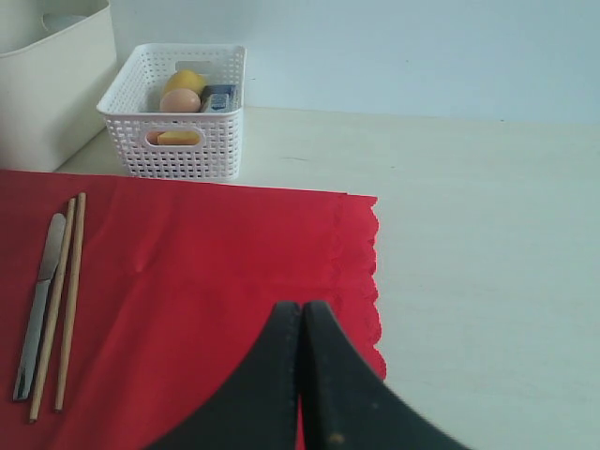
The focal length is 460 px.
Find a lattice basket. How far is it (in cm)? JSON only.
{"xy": [134, 91], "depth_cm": 59.0}
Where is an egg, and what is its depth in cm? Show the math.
Location: (178, 100)
Endpoints: (161, 100), (200, 100)
Size in pixels = 200 − 161 = 39 px
True size ≈ 4.9 cm
Depth = focal length × true size ÷ size in pixels = 460 × 4.9 ÷ 39 = 57.8 cm
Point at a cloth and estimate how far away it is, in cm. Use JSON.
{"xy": [188, 262], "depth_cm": 41.7}
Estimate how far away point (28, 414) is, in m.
0.30
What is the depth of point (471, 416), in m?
0.32
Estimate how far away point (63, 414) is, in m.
0.31
